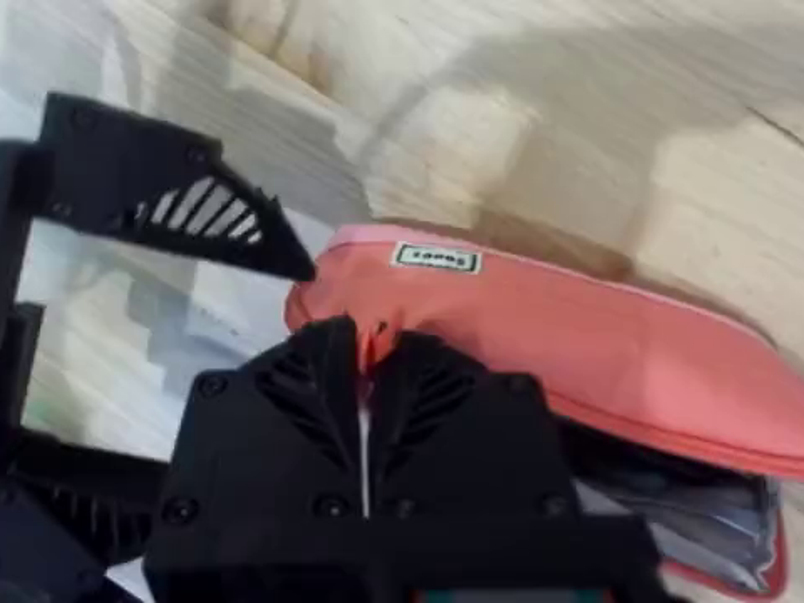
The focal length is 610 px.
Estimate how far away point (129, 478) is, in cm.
24.0
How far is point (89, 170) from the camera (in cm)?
19.2
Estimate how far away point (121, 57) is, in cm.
31.8
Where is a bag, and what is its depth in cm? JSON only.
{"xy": [695, 421], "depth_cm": 22.2}
